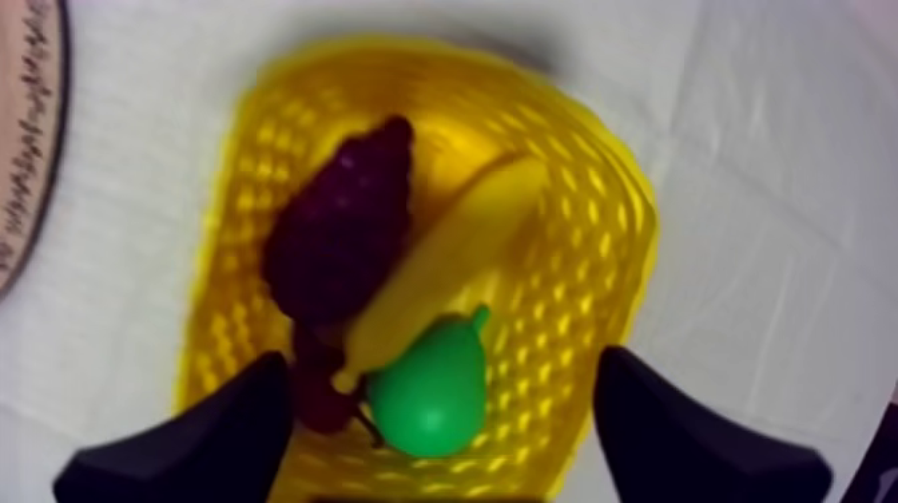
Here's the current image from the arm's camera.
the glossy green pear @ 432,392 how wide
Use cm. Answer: roughly 6.1cm
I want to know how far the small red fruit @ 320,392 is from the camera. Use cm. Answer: roughly 24.9cm
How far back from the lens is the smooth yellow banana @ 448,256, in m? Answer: roughly 0.263m
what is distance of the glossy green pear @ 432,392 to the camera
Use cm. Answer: roughly 25.2cm
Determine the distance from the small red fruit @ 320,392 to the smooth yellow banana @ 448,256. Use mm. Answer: roughly 96mm
